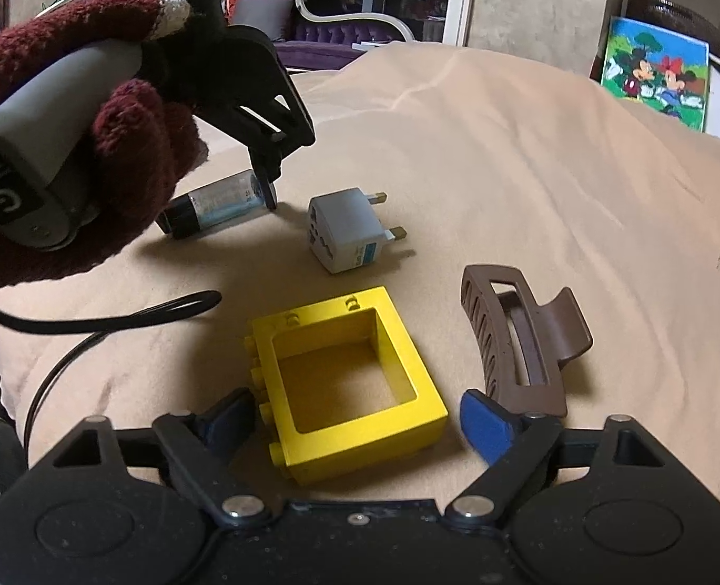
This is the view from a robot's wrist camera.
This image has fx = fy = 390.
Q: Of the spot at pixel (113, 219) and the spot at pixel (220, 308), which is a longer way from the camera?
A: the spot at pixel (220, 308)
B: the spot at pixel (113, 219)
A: A: the spot at pixel (220, 308)
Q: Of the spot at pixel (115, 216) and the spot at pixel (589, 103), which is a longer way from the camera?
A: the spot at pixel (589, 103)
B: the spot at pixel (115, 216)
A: A: the spot at pixel (589, 103)
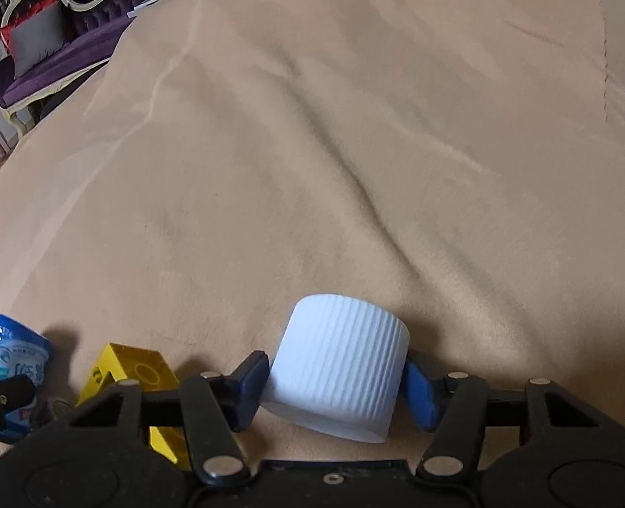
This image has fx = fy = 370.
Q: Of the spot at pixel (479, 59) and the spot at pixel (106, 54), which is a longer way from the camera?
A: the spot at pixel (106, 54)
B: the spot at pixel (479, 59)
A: A: the spot at pixel (106, 54)
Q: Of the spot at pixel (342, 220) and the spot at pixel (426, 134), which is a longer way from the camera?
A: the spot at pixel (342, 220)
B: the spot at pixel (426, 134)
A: B: the spot at pixel (426, 134)
